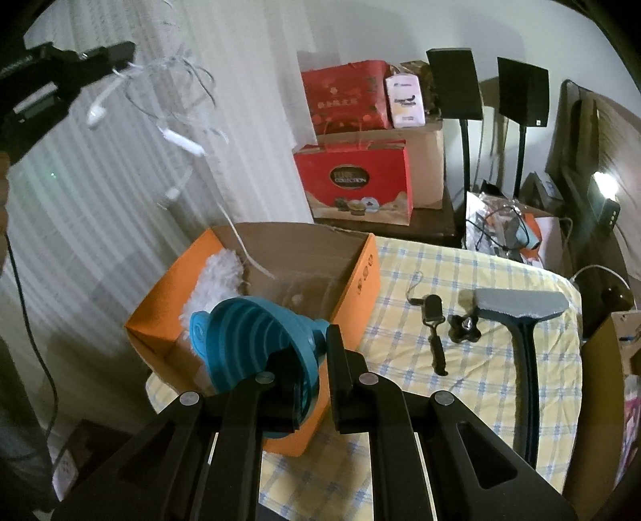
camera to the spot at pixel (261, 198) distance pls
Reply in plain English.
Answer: In camera coordinates, the spot at pixel (261, 198) has a depth of 21.2 in.
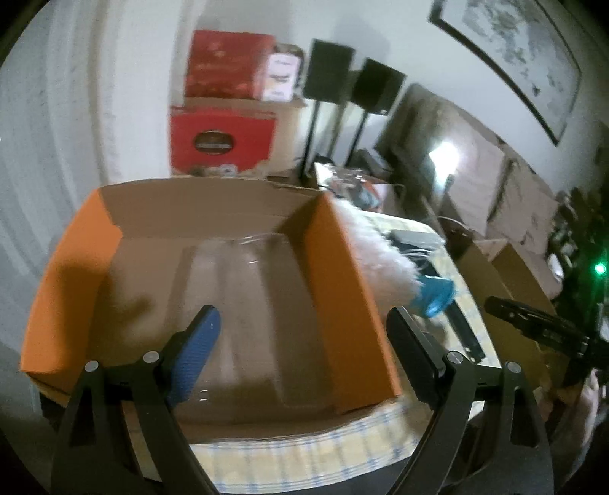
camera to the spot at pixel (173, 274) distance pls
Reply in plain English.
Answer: In camera coordinates, the spot at pixel (173, 274) has a depth of 10.1 in.
